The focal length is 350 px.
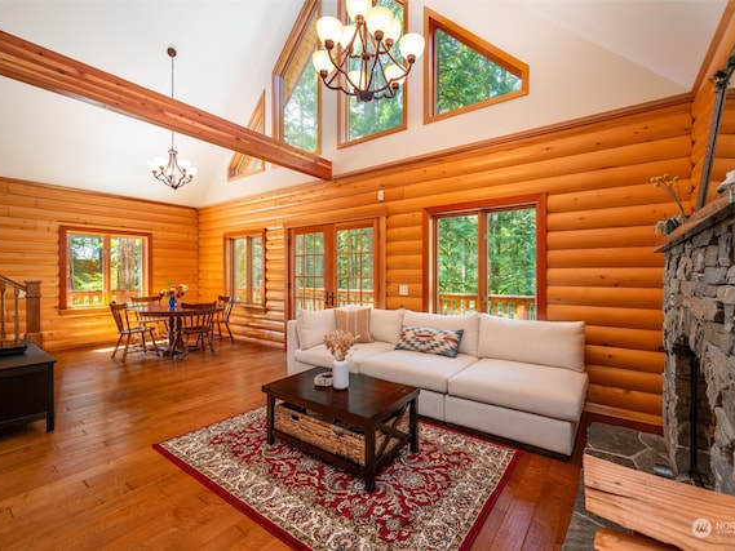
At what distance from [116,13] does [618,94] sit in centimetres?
588

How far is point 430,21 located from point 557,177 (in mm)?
2476

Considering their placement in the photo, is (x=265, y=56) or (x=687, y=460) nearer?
(x=687, y=460)

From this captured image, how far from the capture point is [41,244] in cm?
587

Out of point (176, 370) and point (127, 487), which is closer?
point (127, 487)

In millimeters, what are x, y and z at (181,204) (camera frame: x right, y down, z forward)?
(-4037, -1547, 7621)

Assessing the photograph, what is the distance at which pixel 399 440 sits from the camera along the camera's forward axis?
7.93ft

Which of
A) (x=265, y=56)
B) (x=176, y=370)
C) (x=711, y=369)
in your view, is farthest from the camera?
(x=265, y=56)

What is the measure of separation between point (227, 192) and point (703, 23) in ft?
23.0

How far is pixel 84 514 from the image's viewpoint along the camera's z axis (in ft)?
6.39

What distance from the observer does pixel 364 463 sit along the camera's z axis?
210 centimetres

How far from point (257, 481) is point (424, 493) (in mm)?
1041

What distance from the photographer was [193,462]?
2.43 meters

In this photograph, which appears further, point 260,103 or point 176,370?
point 260,103

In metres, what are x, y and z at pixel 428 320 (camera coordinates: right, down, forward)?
(0.68, 0.50, 3.84)

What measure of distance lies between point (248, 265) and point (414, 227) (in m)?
3.90

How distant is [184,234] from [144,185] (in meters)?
1.29

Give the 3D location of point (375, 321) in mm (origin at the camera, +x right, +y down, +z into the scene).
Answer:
(101, 570, 4241)

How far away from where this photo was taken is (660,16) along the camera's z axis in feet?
8.08

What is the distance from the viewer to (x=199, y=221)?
7.94 metres

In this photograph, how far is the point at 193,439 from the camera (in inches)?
108

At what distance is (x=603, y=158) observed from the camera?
10.5ft

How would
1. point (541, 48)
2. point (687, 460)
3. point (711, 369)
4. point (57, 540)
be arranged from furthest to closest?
1. point (541, 48)
2. point (687, 460)
3. point (57, 540)
4. point (711, 369)
